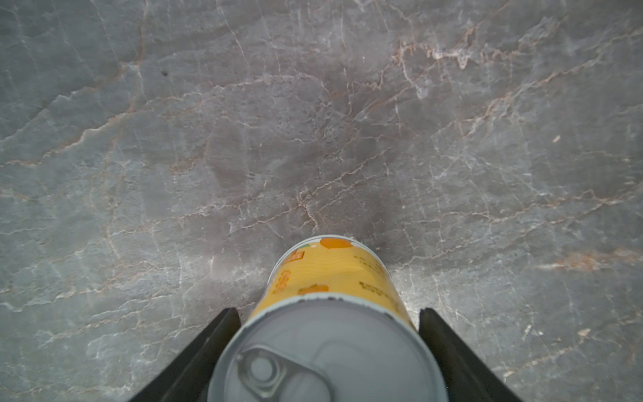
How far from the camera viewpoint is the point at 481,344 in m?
0.13

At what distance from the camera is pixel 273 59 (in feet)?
0.39

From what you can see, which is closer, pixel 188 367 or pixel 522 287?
pixel 188 367

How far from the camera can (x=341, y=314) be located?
6.8 cm

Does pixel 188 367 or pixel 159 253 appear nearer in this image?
pixel 188 367

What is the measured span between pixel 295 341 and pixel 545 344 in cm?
15.4

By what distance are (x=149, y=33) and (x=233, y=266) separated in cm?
12.7

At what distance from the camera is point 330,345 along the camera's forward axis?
2.69 inches

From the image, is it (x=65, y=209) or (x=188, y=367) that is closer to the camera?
(x=188, y=367)

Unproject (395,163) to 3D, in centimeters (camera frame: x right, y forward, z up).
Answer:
(4.0, 12.1, 1.9)

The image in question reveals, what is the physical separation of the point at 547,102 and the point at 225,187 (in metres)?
0.18

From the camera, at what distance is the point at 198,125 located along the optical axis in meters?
0.12

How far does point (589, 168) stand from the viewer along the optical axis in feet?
0.38

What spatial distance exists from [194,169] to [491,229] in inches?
6.61

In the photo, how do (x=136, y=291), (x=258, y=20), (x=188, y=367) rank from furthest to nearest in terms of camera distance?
(x=136, y=291), (x=258, y=20), (x=188, y=367)

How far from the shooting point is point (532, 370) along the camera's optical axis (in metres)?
0.13

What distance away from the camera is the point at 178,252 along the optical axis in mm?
134

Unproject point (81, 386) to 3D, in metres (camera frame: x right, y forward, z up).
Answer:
(-0.150, 0.148, -0.108)

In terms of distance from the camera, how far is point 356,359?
6.8cm

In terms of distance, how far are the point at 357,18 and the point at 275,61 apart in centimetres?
4.7

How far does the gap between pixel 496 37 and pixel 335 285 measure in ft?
0.46

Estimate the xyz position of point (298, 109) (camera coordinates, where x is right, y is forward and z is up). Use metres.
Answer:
(-0.012, 0.120, 0.046)

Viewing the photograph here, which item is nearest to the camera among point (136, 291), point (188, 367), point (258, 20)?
point (188, 367)
